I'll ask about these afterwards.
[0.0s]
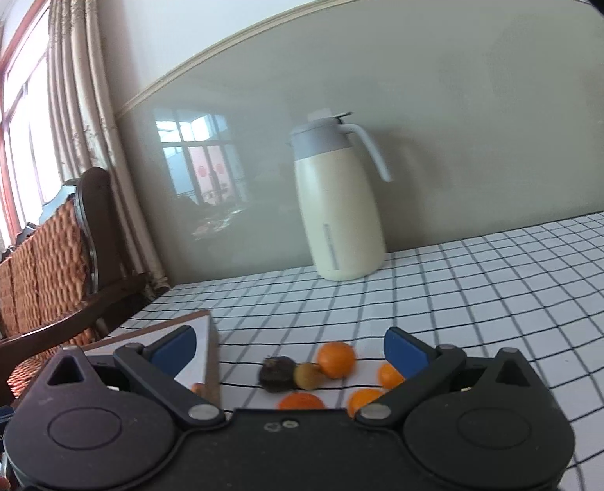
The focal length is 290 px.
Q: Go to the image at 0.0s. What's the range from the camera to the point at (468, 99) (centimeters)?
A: 45.3 cm
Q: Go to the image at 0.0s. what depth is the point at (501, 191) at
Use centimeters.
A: 48.4 cm
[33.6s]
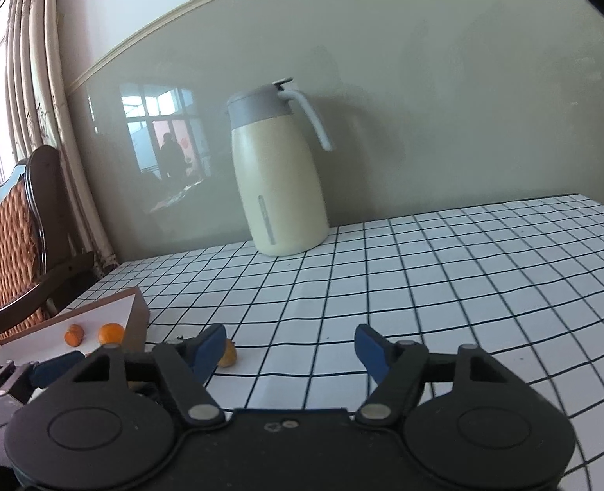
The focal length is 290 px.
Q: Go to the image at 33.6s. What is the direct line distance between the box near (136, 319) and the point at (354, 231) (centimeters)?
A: 37.1 cm
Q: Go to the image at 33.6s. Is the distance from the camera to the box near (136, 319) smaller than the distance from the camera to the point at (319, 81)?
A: yes
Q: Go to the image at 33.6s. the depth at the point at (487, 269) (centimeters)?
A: 29.0 cm
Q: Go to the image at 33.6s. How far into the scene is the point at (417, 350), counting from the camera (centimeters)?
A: 8.5 cm
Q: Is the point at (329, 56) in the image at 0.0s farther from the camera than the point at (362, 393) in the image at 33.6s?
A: yes
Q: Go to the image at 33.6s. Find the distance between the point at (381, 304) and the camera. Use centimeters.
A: 28.9 cm
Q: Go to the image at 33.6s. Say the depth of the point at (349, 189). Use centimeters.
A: 54.4 cm
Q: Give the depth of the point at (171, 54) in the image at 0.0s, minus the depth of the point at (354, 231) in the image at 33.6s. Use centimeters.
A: 11.2 cm
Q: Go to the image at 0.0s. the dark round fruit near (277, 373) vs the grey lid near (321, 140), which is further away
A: the grey lid
